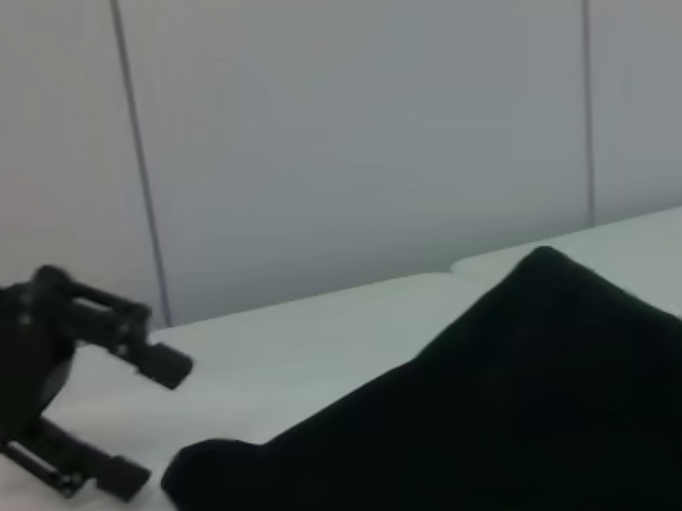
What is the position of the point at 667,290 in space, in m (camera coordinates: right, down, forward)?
(0.232, 0.024, 0.734)

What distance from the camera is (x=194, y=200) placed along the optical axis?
0.831 m

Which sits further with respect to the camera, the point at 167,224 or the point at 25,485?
the point at 167,224

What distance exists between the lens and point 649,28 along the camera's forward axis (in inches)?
37.33

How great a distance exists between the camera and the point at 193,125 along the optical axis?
0.818 metres

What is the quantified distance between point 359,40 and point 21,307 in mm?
450

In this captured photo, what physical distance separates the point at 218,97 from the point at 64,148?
0.120 metres

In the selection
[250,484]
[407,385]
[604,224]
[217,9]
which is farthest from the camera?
[604,224]

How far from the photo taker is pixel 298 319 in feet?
2.510

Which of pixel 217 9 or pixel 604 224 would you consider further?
pixel 604 224

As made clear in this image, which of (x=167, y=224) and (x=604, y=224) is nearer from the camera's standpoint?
(x=167, y=224)

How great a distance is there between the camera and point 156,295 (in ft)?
2.744

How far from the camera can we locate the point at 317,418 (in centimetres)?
54.7

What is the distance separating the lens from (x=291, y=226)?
2.836 feet

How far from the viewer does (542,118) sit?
0.929 metres

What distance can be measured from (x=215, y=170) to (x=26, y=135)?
0.455 feet

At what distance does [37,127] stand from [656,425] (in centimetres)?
49.5

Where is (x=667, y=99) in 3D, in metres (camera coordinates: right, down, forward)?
(0.305, -0.146, 0.974)

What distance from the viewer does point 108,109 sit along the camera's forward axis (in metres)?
0.793

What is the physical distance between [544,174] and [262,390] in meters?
0.423

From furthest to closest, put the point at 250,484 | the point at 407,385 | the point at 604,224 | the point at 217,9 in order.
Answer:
the point at 604,224 > the point at 217,9 > the point at 407,385 > the point at 250,484

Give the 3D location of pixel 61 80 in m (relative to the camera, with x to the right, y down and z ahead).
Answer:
(-0.199, -0.125, 0.777)

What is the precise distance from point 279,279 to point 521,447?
0.413 meters
